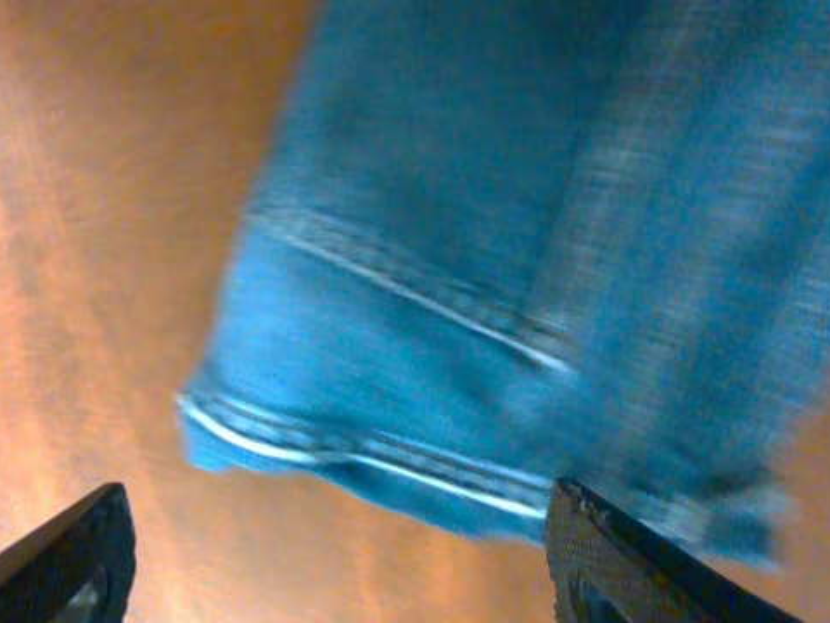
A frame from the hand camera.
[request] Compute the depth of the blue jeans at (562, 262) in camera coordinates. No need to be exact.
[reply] approx. 17 centimetres
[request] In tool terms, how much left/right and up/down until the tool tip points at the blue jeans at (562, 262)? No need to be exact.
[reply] right: 7 centimetres, up: 1 centimetre
